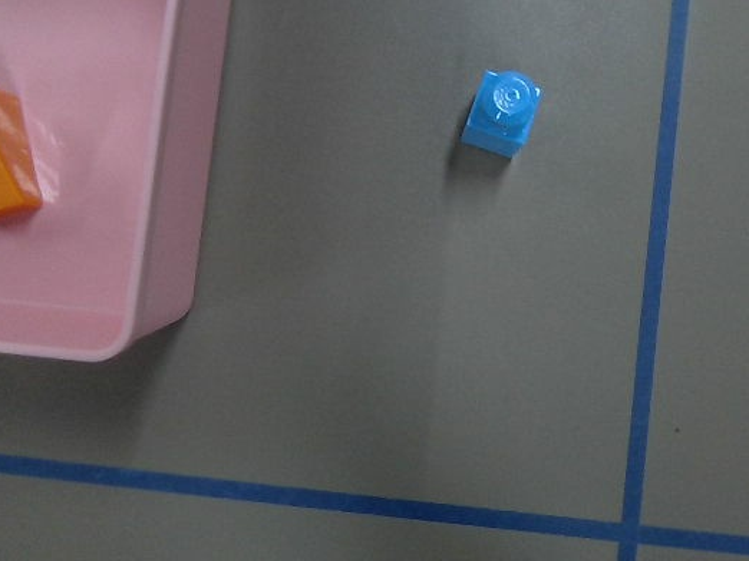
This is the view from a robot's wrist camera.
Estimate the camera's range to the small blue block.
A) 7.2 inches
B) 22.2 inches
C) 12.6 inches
C) 12.6 inches
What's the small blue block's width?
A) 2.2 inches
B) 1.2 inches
B) 1.2 inches
